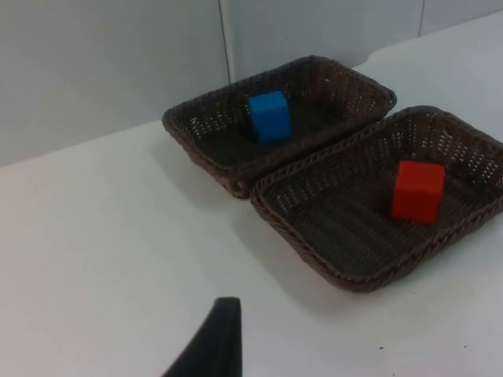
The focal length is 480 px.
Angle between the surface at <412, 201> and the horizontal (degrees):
88
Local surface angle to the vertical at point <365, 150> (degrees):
17
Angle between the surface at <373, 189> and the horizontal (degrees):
0
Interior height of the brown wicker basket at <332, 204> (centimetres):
5
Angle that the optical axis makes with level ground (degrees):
41
